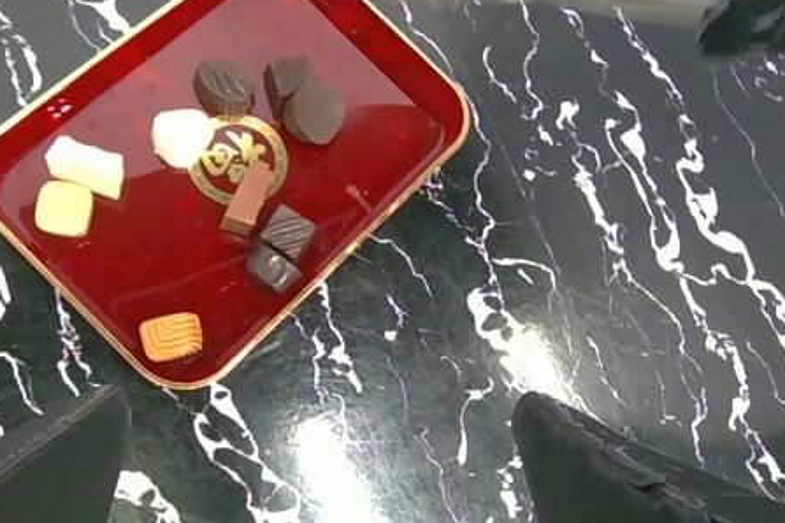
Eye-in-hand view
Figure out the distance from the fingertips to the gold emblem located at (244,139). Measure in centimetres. ~26.6 centimetres
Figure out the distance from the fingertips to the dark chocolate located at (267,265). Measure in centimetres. ~20.4 centimetres
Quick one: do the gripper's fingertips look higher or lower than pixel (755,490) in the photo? higher
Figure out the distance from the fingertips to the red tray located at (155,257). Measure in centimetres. ~23.3 centimetres
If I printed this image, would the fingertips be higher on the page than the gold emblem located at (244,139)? no
